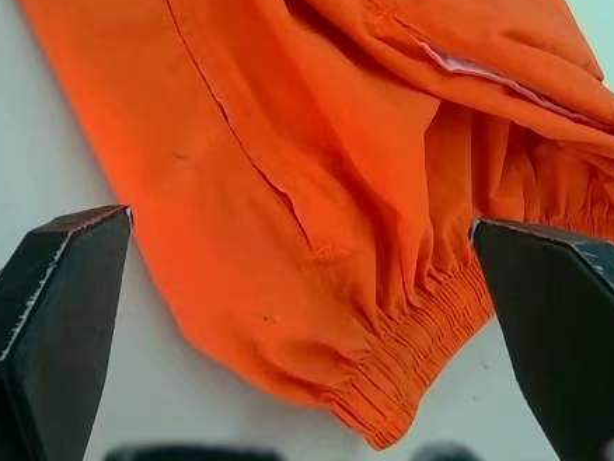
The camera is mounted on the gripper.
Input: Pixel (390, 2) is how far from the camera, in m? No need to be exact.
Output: 0.18m.
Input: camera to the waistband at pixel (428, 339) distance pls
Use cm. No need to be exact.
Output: 18cm.
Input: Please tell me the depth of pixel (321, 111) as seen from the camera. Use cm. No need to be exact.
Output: 17cm.
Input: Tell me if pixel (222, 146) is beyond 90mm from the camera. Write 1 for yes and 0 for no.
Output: 1
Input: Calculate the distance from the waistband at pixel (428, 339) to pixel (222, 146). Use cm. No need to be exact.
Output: 9cm.
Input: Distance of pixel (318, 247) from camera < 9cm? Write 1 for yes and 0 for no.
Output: 0
